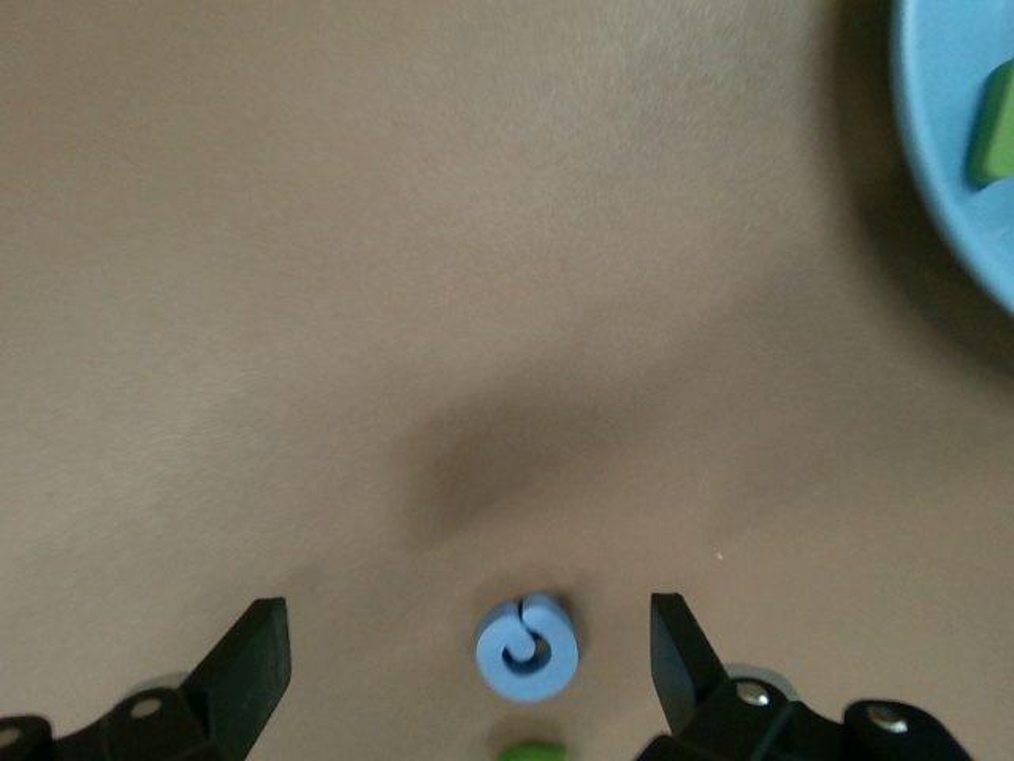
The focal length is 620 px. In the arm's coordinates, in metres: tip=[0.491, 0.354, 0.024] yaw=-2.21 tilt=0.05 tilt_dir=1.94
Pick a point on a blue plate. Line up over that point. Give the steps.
Blue plate: pixel (953, 43)
Going straight down, the gripper lands at: (478, 555)
Gap right in the image ≈ 0.130 m
Gap up in the image ≈ 0.148 m
Image right, in the arm's axes = (cos(yaw), sin(yaw)) = (cos(-2.21), sin(-2.21)) = (-0.597, -0.803)
Image up, in the arm's axes = (-sin(yaw), cos(yaw)) = (0.803, -0.597)
Move = gap right * image right + gap up * image up = 0.130 * (-0.597, -0.803) + 0.148 * (0.803, -0.597) = (0.041, -0.193) m
Goal = tip + move = (0.491, 0.354) + (0.041, -0.193) = (0.532, 0.161) m
Length of the move = sqrt(0.041^2 + (-0.193)^2) = 0.197 m
Already lined up (within 0.02 m)? 0.197 >= 0.02, so no
